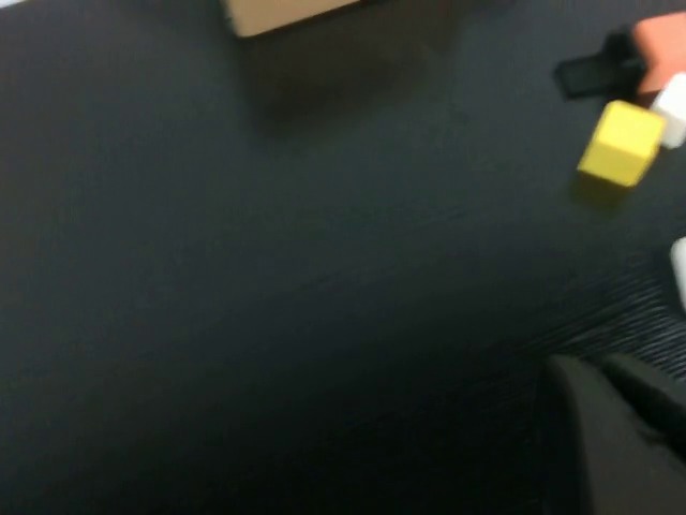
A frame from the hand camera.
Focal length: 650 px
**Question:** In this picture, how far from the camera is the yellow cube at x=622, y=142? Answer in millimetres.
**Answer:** 422

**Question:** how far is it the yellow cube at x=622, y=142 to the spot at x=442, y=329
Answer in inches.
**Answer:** 6.7

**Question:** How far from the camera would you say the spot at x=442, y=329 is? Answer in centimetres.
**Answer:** 41.1

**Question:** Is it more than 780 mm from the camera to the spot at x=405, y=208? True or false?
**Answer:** False.

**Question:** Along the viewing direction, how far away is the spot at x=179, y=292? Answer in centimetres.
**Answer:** 44.2

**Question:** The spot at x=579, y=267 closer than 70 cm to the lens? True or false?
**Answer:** True.

